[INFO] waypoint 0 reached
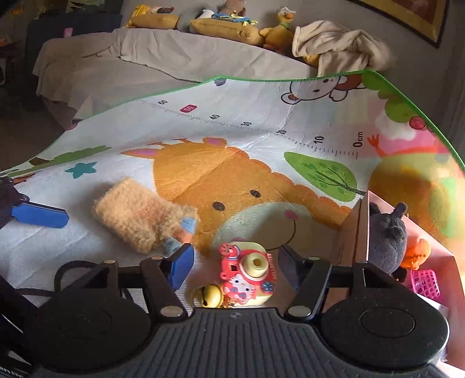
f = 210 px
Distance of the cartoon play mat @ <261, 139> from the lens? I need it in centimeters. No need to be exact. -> About 42 cm.
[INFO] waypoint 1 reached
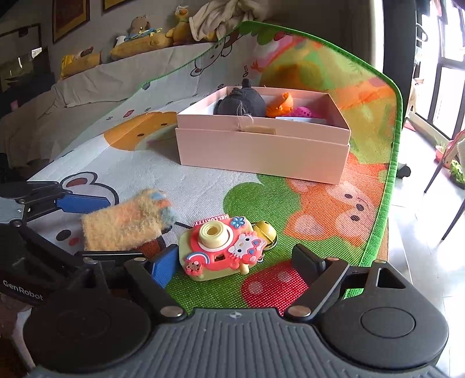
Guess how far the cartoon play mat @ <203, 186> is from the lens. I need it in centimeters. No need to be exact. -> About 23 cm.
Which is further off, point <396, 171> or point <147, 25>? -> Point <147, 25>.
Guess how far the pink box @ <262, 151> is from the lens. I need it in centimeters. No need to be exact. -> About 23 cm.
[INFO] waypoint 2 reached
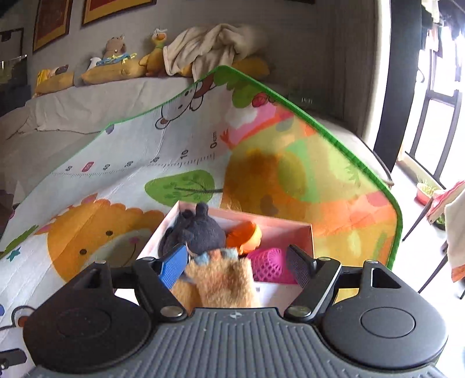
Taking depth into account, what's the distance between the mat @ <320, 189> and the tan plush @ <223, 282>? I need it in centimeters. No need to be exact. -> About 20 cm.
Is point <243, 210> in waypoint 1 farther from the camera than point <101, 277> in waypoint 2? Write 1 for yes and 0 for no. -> 1
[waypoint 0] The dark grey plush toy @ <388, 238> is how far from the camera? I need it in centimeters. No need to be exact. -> About 18 cm.
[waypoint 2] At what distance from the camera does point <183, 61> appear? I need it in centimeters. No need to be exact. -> About 80 cm.
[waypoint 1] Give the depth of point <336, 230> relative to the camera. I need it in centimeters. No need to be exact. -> About 18 cm.
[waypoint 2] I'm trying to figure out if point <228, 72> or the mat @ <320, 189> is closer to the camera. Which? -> The mat @ <320, 189>.
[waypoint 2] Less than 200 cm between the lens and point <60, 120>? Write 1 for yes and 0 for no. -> 1
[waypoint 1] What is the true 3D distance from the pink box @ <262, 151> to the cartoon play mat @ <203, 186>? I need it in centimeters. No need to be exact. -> About 7 cm.
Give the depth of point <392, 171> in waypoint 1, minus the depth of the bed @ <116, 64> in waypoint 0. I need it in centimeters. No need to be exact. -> -80 cm.
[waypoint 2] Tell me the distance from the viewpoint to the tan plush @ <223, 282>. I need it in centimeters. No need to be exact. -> About 22 cm.
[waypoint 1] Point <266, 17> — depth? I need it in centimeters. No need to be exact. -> About 76 cm.
